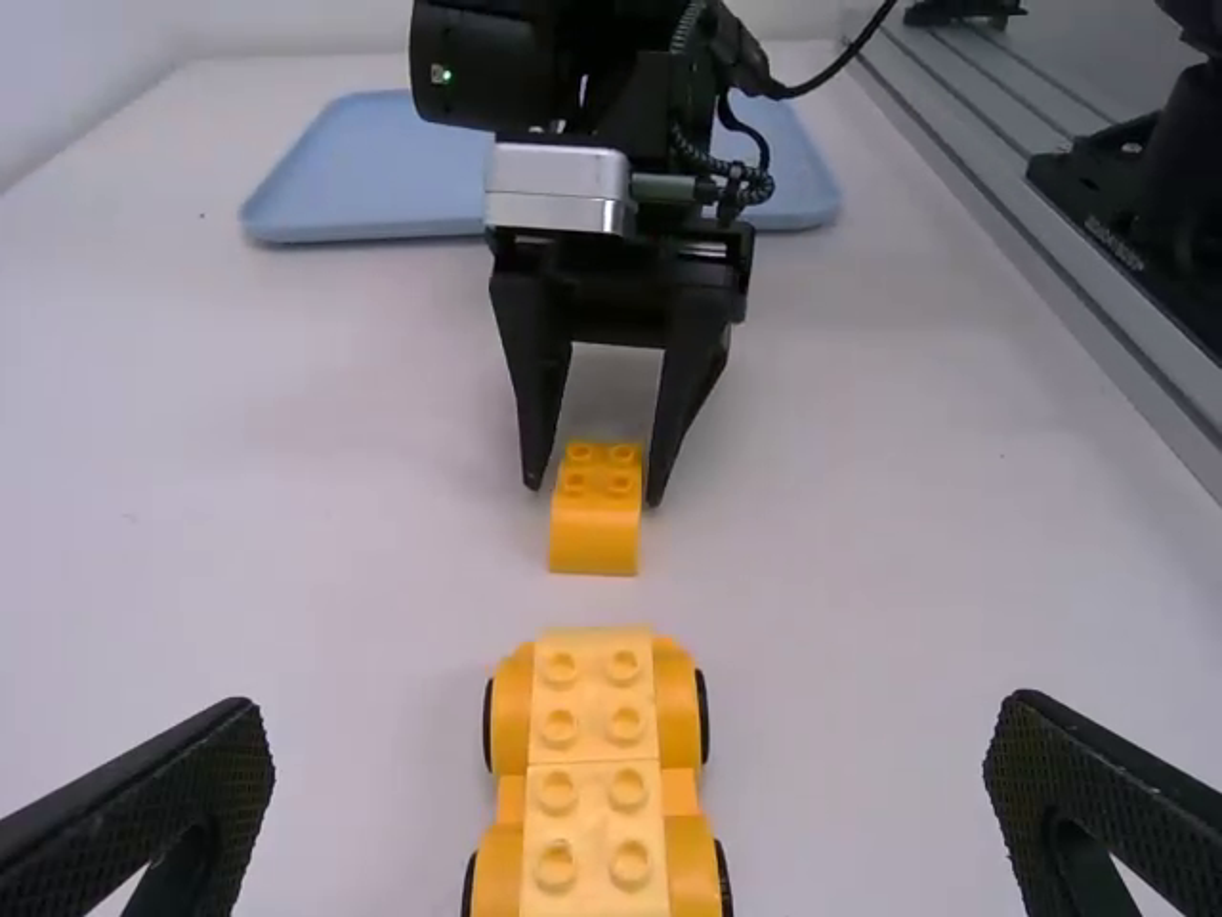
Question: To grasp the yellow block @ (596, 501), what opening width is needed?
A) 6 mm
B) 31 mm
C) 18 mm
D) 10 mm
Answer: B)

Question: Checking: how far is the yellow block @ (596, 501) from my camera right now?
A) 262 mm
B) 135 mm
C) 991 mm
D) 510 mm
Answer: A)

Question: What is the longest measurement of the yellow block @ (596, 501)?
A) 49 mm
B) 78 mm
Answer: A)

